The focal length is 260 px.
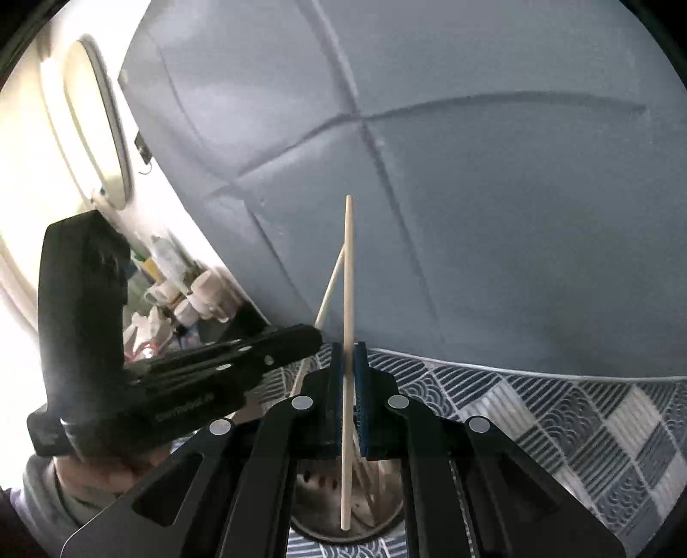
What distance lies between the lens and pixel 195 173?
0.310m

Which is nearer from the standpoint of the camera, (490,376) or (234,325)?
(490,376)

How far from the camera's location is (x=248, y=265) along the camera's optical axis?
16.53 inches

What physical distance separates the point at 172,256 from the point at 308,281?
0.410m

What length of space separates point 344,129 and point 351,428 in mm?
196

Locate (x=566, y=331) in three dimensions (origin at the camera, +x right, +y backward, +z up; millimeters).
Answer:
(225, -191, -46)

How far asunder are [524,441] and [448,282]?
0.216 meters

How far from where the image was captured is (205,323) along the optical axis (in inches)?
21.72

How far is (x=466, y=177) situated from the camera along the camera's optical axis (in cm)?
15.6

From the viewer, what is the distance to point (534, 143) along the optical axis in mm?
112

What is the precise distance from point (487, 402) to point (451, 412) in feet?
0.157

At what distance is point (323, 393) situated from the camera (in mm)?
85

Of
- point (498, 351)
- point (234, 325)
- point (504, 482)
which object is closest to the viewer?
point (504, 482)

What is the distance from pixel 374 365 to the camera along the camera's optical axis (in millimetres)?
390

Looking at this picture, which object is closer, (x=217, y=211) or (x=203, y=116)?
(x=203, y=116)

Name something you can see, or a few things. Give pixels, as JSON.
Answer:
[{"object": "oval window", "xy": [103, 125]}]

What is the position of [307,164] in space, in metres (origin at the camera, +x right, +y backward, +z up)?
(-0.031, -0.215, 0.107)

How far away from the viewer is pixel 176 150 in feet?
0.960
